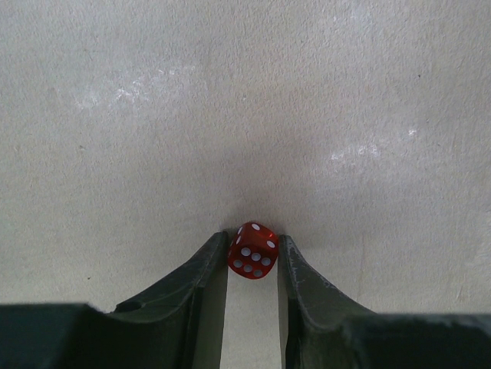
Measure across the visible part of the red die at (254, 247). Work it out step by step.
Actual size: about 2.3 cm
Opposite edges: (241, 275), (265, 227)
Size in the image = sqrt((265 - 241)^2 + (275 - 227)^2) = 54 px
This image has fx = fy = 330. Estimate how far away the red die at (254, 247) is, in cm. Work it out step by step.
Distance from the camera = focal length * actual size / size in the image = 330 * 2.3 / 54 = 14.1 cm
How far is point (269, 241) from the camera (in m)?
0.14
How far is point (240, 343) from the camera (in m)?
0.18
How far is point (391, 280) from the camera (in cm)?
16.1
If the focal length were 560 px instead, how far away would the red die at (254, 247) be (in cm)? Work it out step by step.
Distance from the camera = focal length * actual size / size in the image = 560 * 2.3 / 54 = 23.9 cm
